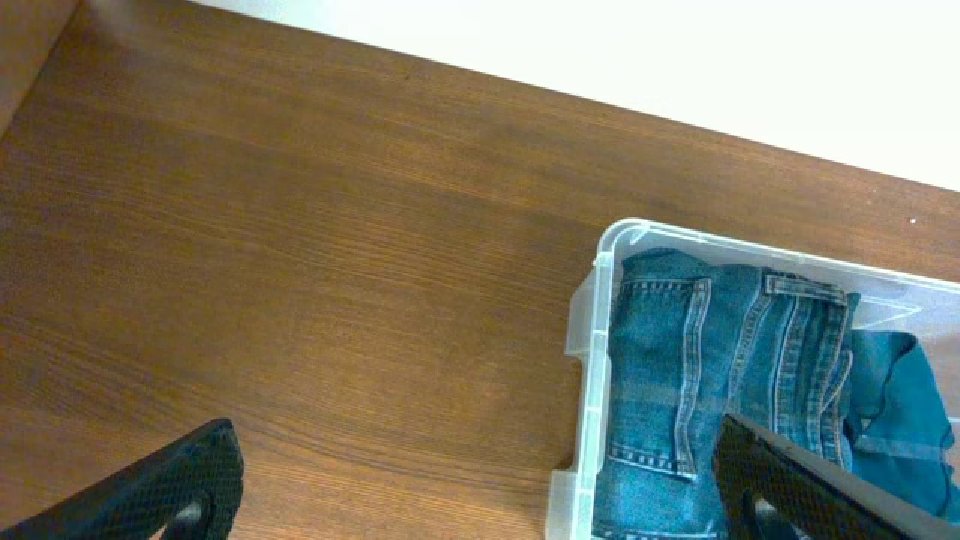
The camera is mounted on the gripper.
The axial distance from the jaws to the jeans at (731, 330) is 9.2 in.
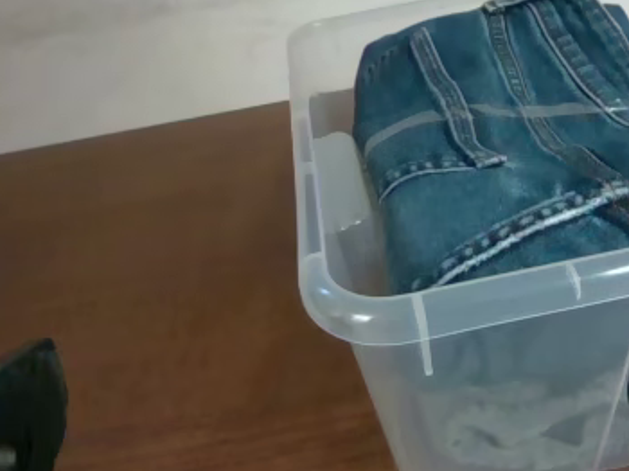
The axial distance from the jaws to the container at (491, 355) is 3.4 in.
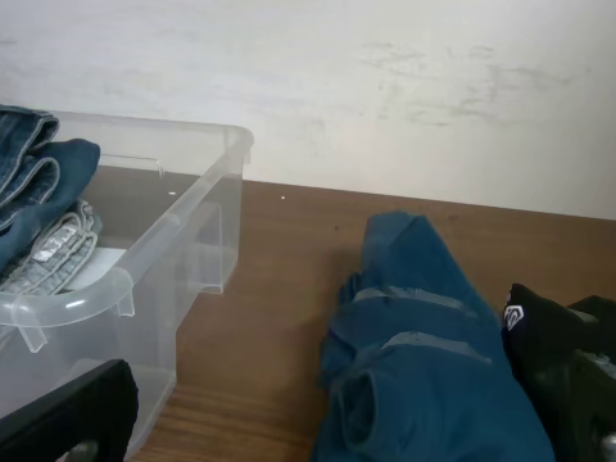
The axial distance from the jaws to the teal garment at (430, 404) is 2.9 in.
